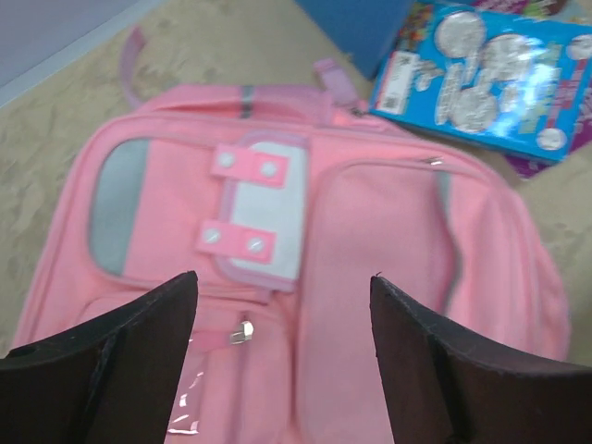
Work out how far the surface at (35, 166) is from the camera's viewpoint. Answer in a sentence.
The camera is separated from the surface at (35, 166) by 0.358m.

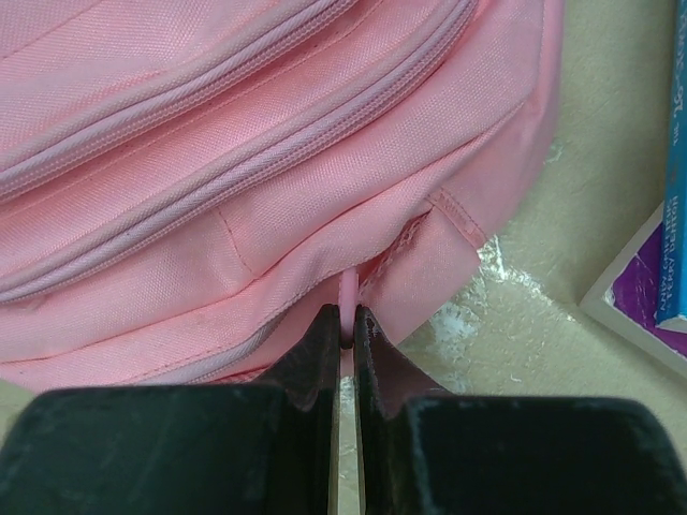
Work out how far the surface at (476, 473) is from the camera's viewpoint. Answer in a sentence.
The camera is separated from the surface at (476, 473) by 0.030m.

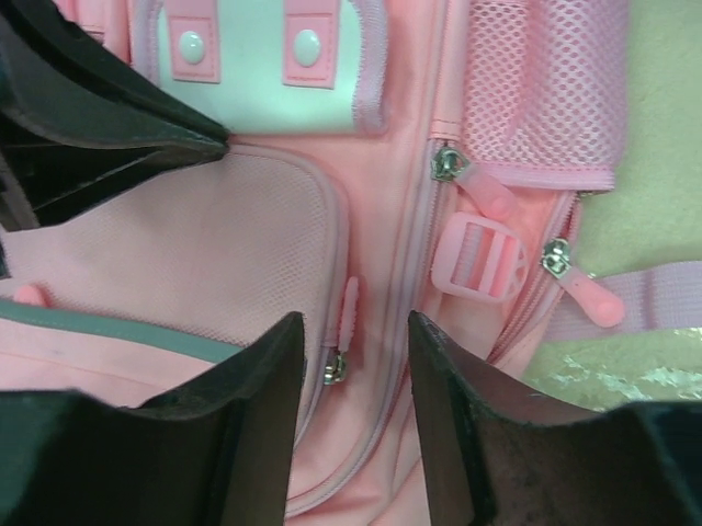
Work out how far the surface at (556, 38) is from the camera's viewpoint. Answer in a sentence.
The camera is separated from the surface at (556, 38) by 0.158m.

